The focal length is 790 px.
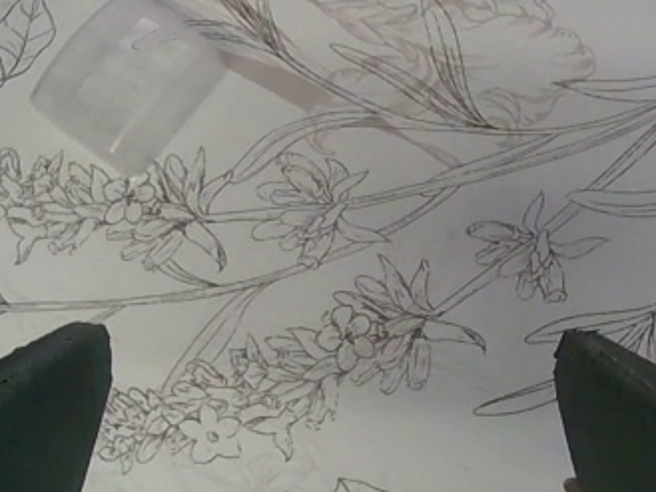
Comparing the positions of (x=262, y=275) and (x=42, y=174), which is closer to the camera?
(x=262, y=275)

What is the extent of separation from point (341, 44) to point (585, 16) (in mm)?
93

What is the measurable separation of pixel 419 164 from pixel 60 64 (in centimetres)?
15.5

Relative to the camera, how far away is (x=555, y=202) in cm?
27.3

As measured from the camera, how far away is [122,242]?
11.64 inches

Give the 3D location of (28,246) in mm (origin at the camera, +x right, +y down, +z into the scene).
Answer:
(-114, 0, 301)

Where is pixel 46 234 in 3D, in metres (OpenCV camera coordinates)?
(-0.108, -0.005, 0.302)

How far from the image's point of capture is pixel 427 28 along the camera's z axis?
0.992 ft

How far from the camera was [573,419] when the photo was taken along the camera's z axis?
13.9cm

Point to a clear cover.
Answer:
(122, 76)

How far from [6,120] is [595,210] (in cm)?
23.3

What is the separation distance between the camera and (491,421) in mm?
253

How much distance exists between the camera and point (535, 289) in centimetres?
26.4

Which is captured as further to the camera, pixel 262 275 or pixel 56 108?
pixel 56 108

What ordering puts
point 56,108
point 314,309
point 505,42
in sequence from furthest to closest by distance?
point 56,108
point 505,42
point 314,309

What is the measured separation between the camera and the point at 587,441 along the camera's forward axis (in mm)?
131

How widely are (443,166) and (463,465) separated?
105 millimetres

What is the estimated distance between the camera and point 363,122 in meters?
0.295
